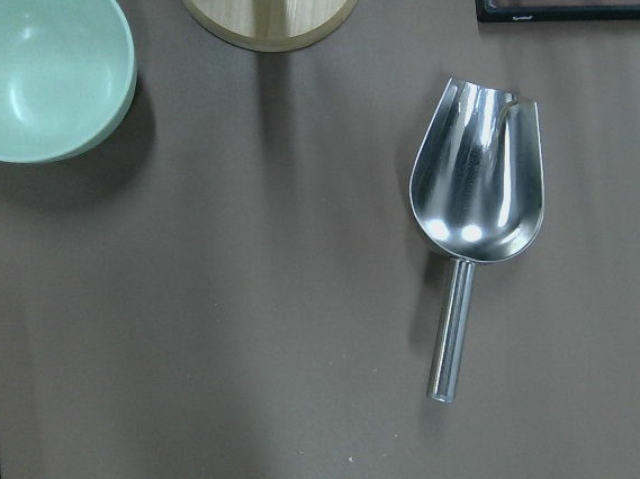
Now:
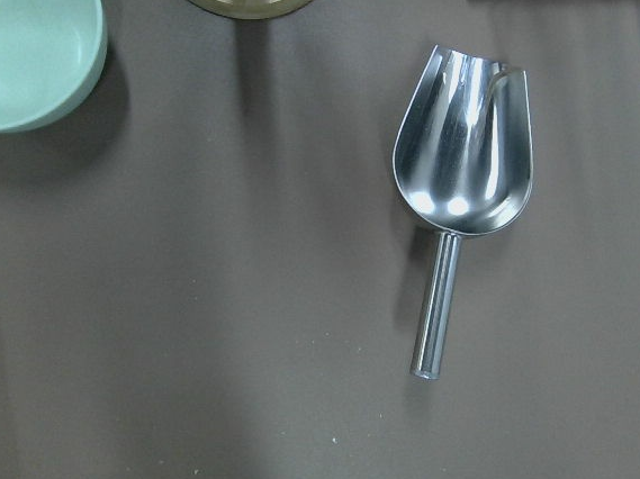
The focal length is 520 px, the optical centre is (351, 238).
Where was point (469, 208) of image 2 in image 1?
[482, 235]
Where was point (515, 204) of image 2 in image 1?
[527, 232]
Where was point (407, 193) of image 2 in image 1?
[423, 221]
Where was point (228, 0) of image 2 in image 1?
[251, 34]
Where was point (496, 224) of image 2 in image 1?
[508, 251]
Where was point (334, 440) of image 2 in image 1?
[351, 459]
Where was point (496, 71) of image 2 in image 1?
[508, 100]
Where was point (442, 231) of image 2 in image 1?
[457, 258]
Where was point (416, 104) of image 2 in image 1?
[432, 133]
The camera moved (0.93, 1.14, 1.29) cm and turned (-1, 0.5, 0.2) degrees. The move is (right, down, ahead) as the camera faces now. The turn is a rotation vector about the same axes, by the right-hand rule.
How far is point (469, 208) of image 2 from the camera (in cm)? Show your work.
Same point in image 1: (482, 235)
Lens distortion: small
Corrected for the turn = (482, 235) rotated by (1, -0.5, -0.2) degrees = (477, 225)
Shift in y = 225 - 208 = 17 px
Pixels from centre = 225 - 238 = -13 px
Depth = (focal length * move down - pixels from centre * move ahead) / shift = (520 * 1.14 - (-13) * 1.29) / 17 = (592.8 - (-16.77)) / 17 = 609.57 / 17 = 35.9 cm
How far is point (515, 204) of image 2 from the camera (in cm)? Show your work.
Same point in image 1: (527, 232)
Lens distortion: small
Corrected for the turn = (527, 232) rotated by (1, -0.5, -0.2) degrees = (522, 222)
Shift in y = 222 - 204 = 18 px
Pixels from centre = 222 - 238 = -16 px
Depth = (focal length * move down - pixels from centre * move ahead) / shift = (520 * 1.14 - (-16) * 1.29) / 18 = (592.8 - (-20.64)) / 18 = 613.44 / 18 = 34.1 cm
